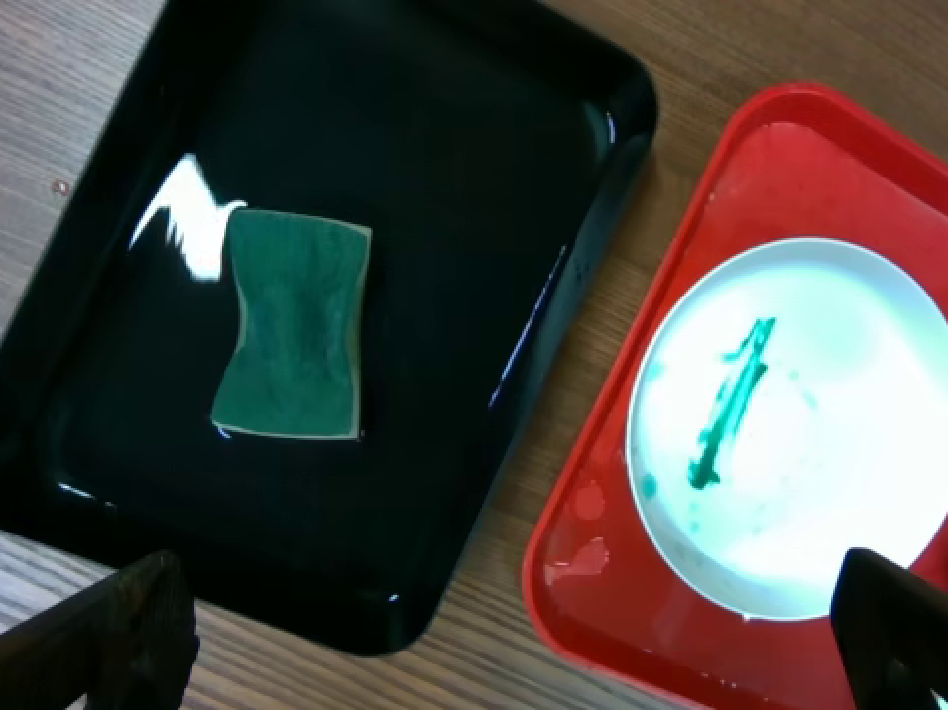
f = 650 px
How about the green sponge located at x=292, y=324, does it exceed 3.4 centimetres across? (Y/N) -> Y
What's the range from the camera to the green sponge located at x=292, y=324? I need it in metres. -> 0.256
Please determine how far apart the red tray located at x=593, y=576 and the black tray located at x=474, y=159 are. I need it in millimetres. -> 206
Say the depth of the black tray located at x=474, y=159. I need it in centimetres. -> 29.2
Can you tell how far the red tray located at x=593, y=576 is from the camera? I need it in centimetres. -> 31.5
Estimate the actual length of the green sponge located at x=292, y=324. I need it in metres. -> 0.087
